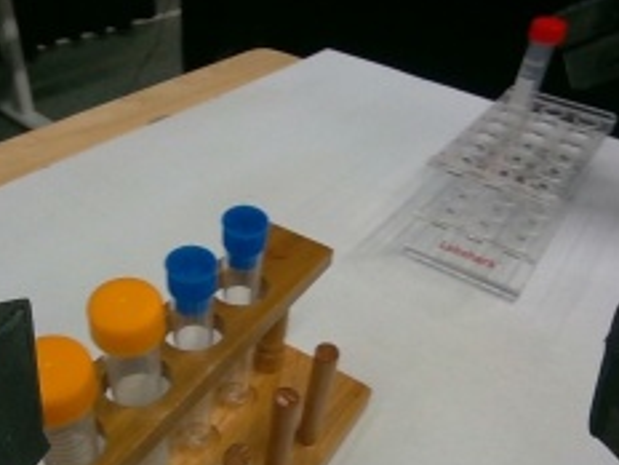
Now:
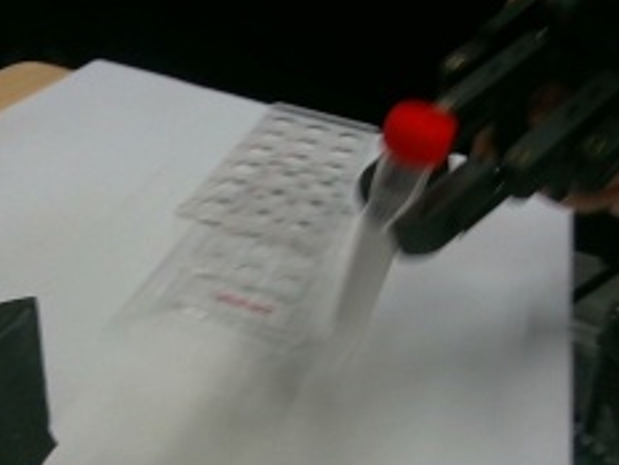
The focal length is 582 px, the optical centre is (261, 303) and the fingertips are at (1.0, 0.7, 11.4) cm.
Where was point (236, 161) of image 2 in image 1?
[477, 130]
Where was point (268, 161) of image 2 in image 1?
[506, 134]
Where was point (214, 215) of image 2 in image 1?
[460, 168]
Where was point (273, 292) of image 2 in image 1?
[500, 245]
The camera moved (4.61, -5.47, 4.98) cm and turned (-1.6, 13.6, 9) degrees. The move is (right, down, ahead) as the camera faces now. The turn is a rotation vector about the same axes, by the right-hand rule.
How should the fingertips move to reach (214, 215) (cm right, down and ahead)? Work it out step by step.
Match in image 1: (460, 168)
Lens distortion: small
Corrected for the turn = (460, 168) rotated by (1.6, -13.6, -9) degrees = (293, 140)
Disparity in x = 293 − 214 = 79 px
Pixels from centre = 293 − 261 = 32 px
Depth = (focal length × move right − pixels from centre × move ahead) / disparity = (582 × 4.61 − 32 × 4.98) / 79 = (2683.02 − 159.36) / 79 = 2523.66 / 79 = 31.9 cm
Right of the camera = (x − centre x) × depth / focal length = (214 − 261) × 31.9 / 582 = -2.6 cm
Down from the camera = (y − centre y) × depth / focal length = (215 − 303) × 31.9 / 582 = -4.8 cm
From the fingertips = (right, down, depth) − fingertips = (-2.6, -4.8, 31.9) − (1.0, 0.7, 11.4) = (-3.6, -5.5, 20.5) cm
Would closing now pinch that exact spot? no
